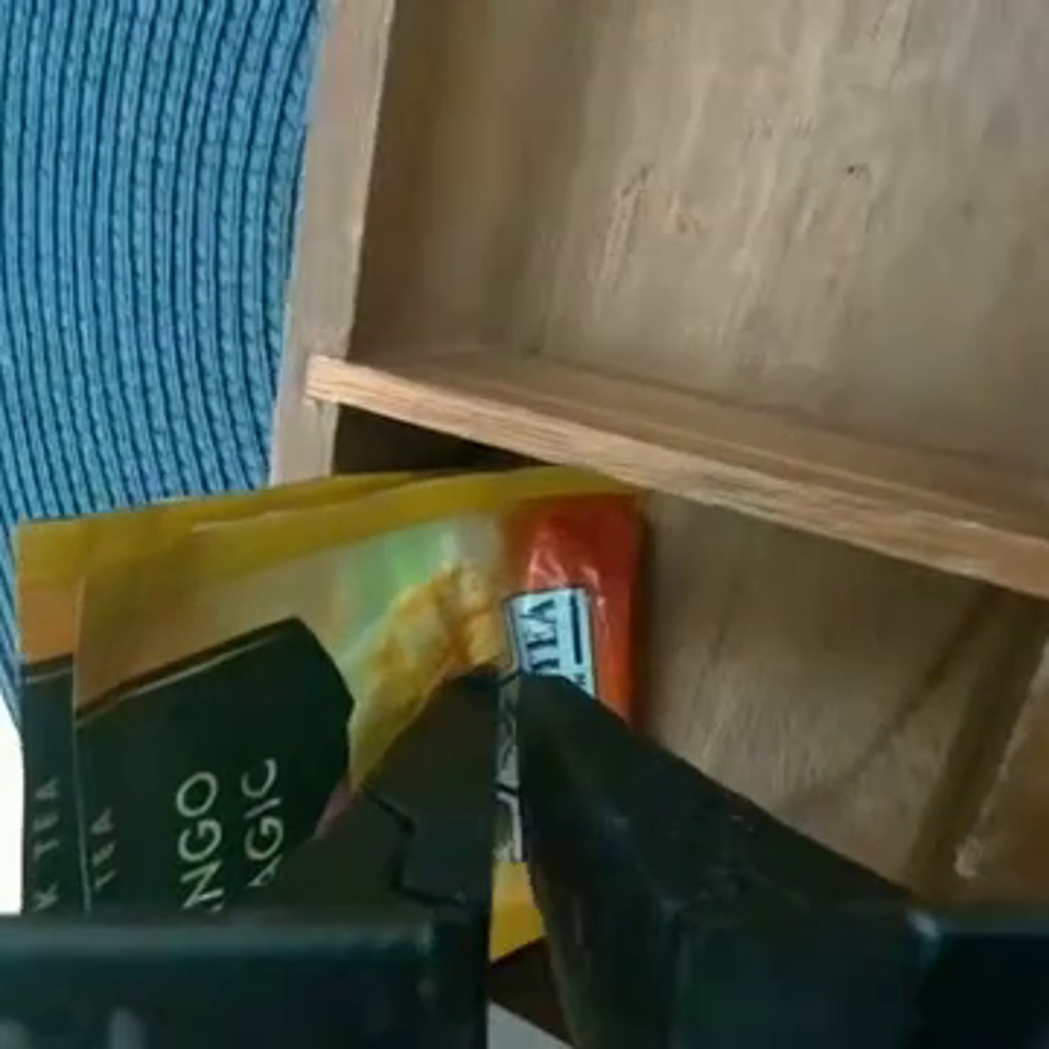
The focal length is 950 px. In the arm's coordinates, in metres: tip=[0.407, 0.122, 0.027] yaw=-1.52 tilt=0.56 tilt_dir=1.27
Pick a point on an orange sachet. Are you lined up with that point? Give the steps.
Orange sachet: pixel (298, 700)
Going straight down, the gripper lands at: (574, 643)
Error right in the image ≈ -0.010 m
Error up in the image ≈ 0.006 m (as if seen from straight overhead; perspective puts the point's pixel below the landing spot)
Image right, in the arm's axes = (cos(yaw), sin(yaw)) = (cos(-1.52), sin(-1.52)) = (0.051, -0.999)
Image up, in the arm's axes = (-sin(yaw), cos(yaw)) = (0.999, 0.051)
Move = error right * image right + error up * image up = -0.010 * (0.051, -0.999) + 0.006 * (0.999, 0.051) = (0.005, 0.010) m
Goal = tip + move = (0.407, 0.122) + (0.005, 0.010) = (0.412, 0.132) m
Distance to move = sqrt(0.005^2 + 0.010^2) = 0.011 m
Lined up (within 0.02 m)? 0.011 < 0.02, so yes
